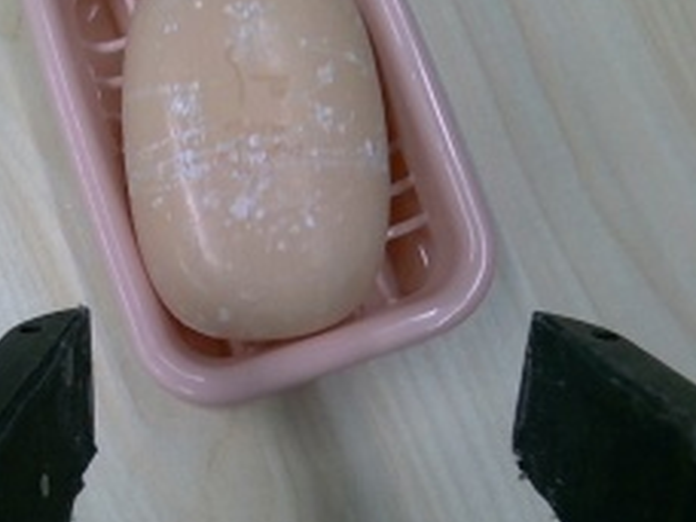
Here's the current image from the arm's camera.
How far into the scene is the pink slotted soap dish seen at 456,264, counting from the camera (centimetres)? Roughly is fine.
~15 cm.
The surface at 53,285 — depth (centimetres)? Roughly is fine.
~17 cm.
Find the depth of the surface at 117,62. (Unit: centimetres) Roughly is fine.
~15 cm.
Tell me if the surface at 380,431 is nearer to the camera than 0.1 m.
No.
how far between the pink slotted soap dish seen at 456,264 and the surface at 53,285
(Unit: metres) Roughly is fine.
~0.10 m.
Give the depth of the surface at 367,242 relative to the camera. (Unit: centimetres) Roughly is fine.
~14 cm.
